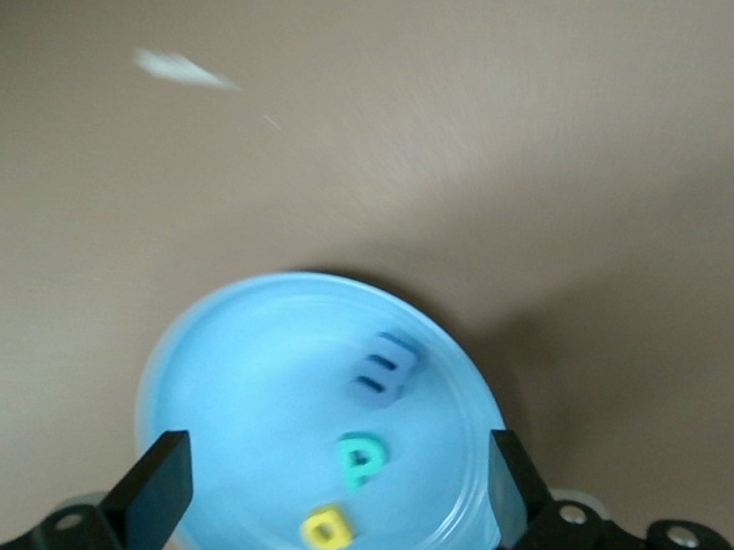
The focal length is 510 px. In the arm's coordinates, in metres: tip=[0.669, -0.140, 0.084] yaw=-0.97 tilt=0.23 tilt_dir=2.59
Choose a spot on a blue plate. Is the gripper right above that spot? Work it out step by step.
Blue plate: pixel (252, 371)
Spot straight below the gripper: (391, 342)
Error right in the picture ≈ -0.077 m
Error up in the picture ≈ -0.022 m
Picture right, in the arm's axes = (cos(yaw), sin(yaw)) = (cos(-0.97), sin(-0.97)) = (0.565, -0.825)
Picture up, in the arm's axes = (-sin(yaw), cos(yaw)) = (0.825, 0.565)
Move = error right · picture right + error up · picture up = -0.077 · (0.565, -0.825) + (-0.022) · (0.825, 0.565) = (-0.062, 0.051) m
New position = tip + move = (0.669, -0.140) + (-0.062, 0.051) = (0.607, -0.089) m
Length of the move = √((-0.062)² + 0.051²) = 0.080 m
Lined up (within 0.02 m)? 0.080 ≥ 0.02, so no
